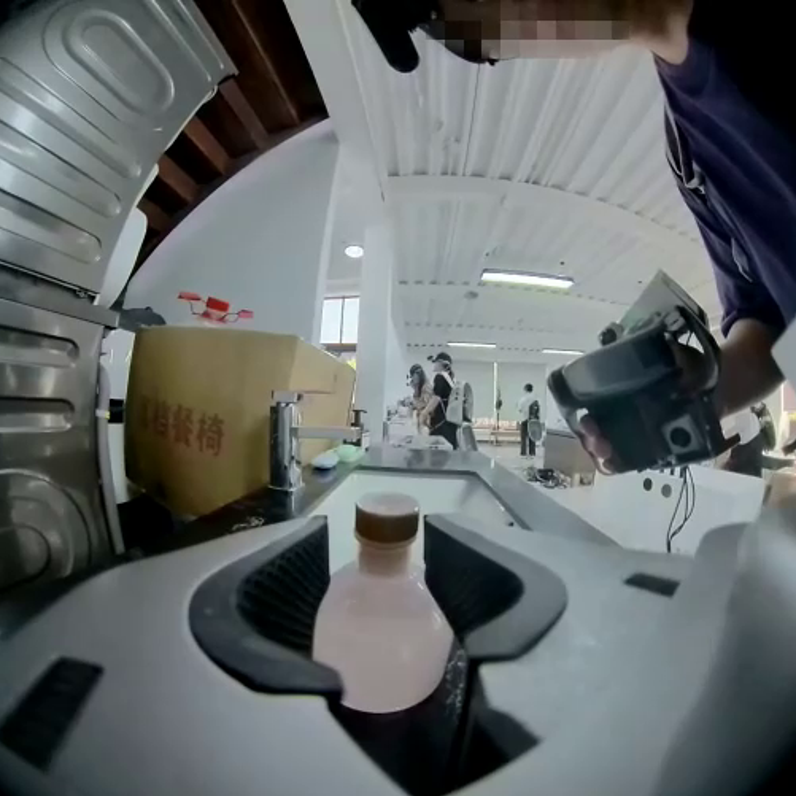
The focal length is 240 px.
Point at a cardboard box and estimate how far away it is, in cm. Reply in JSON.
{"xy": [199, 388], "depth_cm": 44.8}
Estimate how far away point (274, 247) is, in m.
1.051
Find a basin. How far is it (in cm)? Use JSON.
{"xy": [439, 493], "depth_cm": 48.8}
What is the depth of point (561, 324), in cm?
432.7
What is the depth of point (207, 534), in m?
0.206
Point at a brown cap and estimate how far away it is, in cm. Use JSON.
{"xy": [393, 529], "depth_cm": 9.7}
